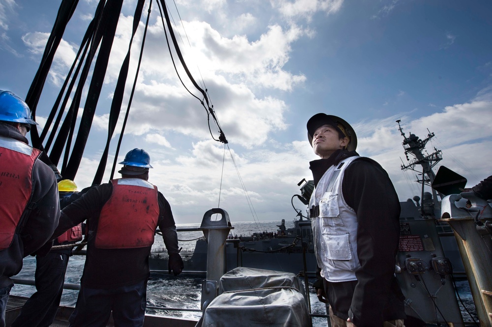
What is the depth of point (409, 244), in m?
2.54
